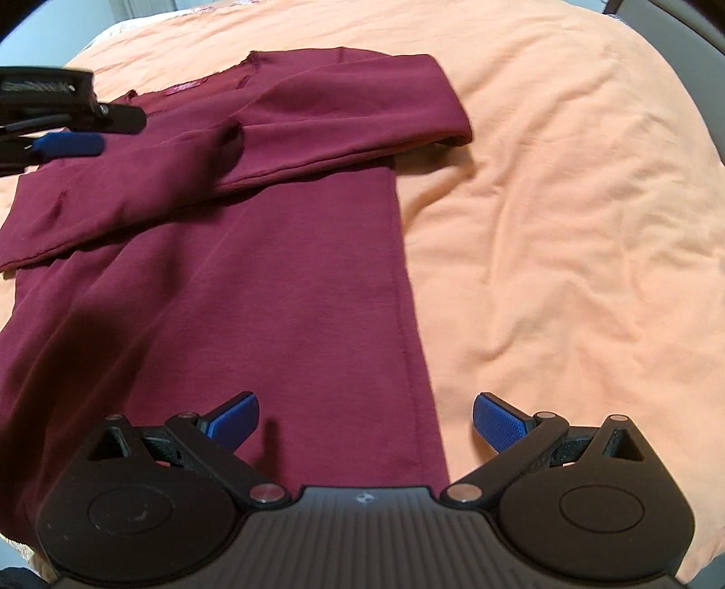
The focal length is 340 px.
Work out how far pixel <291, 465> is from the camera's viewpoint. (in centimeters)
about 15.2 centimeters

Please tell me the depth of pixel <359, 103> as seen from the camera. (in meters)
about 0.226 meters

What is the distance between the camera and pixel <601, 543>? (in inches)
about 1.4 inches

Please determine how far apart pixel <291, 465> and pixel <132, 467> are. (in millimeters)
about 105 millimeters

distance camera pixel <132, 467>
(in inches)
about 2.2 inches

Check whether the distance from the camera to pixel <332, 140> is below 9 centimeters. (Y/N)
N

